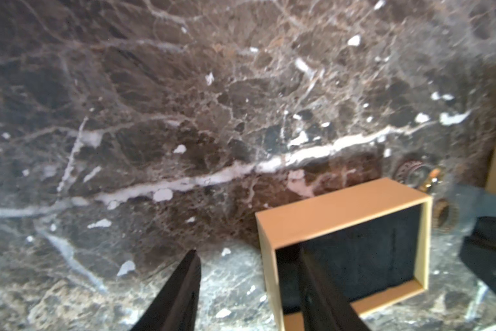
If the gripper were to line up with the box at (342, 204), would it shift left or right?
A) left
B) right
B
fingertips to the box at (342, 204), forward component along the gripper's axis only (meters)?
0.014 metres
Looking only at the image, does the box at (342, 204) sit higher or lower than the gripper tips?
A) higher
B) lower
A
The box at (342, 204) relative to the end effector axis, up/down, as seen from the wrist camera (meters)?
Up 0.016 metres
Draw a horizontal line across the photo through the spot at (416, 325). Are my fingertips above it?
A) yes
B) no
A
